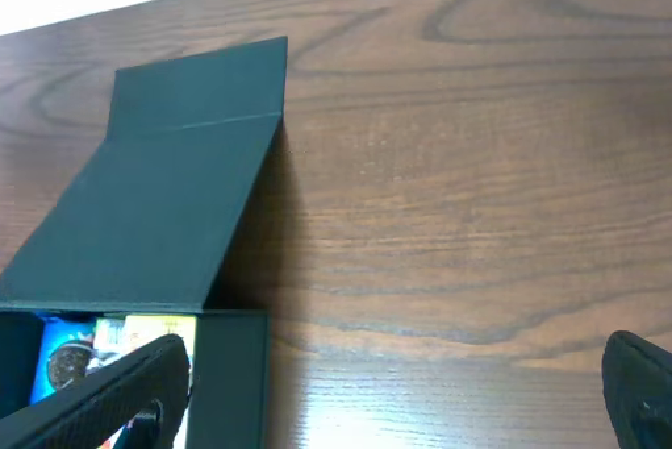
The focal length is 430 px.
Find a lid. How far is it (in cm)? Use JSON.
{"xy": [122, 252], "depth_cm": 31.4}
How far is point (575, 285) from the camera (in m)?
0.28
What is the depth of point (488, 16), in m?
0.34
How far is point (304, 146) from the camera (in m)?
0.36
